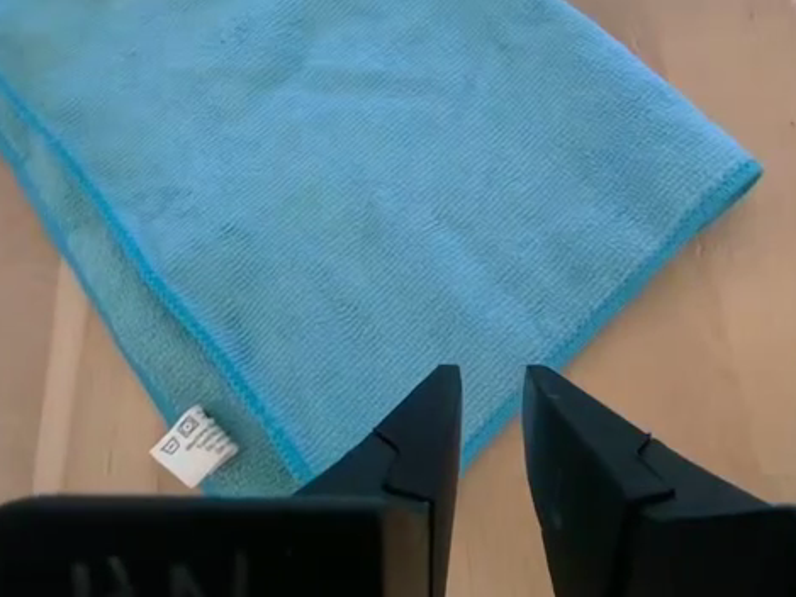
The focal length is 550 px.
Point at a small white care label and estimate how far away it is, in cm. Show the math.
Pixel: (194, 445)
Endpoints: (171, 472), (216, 426)
Apparent span = √((216 - 171)² + (472 - 426)²) = 64 px
Physical span ≈ 2.0 cm
Distance = focal length · physical span / apparent span = 550 · 2.0 / 64 = 17.2 cm
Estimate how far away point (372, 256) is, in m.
0.194
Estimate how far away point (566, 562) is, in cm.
7.7
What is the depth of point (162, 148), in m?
0.218
